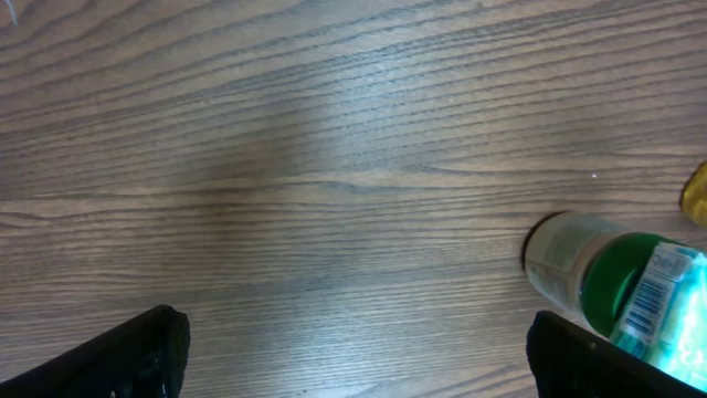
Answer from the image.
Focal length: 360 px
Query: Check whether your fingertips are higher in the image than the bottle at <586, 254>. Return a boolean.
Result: False
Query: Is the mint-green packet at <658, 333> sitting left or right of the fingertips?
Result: right
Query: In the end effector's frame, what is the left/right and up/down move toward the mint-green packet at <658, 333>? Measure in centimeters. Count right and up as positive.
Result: [14.0, -5.4]
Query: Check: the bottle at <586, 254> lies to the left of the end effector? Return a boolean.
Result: False
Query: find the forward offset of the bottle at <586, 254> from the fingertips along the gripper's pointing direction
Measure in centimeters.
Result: 10.3
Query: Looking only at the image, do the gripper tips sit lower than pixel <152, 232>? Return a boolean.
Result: True
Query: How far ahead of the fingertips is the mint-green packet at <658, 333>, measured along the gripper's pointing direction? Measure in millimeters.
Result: 49
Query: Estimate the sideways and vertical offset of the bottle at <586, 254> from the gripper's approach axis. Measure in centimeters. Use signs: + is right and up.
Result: [13.6, -4.9]
